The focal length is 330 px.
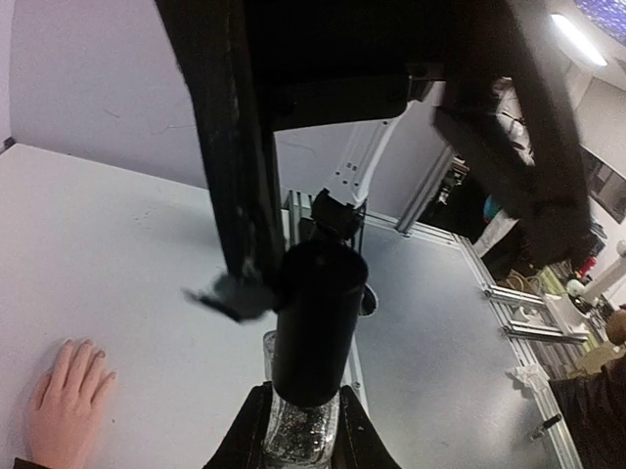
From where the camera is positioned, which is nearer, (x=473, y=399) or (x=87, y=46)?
(x=473, y=399)

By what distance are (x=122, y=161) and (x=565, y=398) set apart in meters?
1.275

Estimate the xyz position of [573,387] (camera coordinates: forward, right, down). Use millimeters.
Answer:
(636, 742, 438)

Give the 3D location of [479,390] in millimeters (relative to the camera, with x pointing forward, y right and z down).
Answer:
(501, 319, 295)

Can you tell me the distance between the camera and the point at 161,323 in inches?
16.54

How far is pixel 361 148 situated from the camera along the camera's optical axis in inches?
18.99

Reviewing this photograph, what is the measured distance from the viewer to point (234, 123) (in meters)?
0.052

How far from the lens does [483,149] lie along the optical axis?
8.0 centimetres

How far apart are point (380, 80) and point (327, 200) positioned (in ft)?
1.468

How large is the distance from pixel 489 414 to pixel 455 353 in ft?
0.459

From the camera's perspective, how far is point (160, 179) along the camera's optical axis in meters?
0.680

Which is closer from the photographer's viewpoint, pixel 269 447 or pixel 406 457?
pixel 269 447

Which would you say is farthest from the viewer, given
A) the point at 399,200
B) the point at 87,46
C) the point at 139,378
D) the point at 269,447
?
the point at 399,200

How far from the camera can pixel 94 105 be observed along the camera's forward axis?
59.8 centimetres

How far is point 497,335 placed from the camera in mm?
647

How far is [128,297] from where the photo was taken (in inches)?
16.93

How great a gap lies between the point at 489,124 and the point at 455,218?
161.9 centimetres

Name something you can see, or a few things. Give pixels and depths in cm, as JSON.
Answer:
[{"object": "nails", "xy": [86, 343], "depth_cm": 33.7}]
